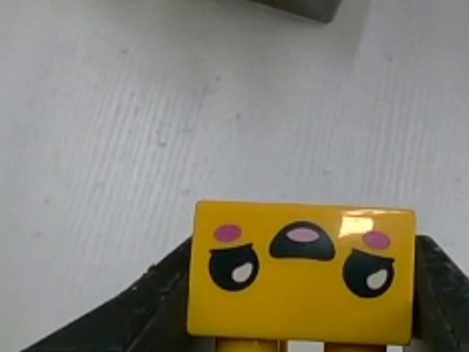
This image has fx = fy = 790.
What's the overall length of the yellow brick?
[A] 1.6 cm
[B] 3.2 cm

[B]

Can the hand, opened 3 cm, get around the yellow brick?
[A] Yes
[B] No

[A]

